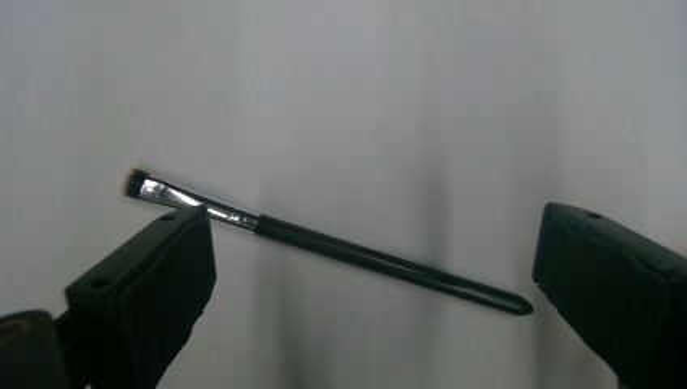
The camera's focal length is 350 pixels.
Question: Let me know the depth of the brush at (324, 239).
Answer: Approx. 0.127m

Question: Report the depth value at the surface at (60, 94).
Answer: Approx. 0.126m

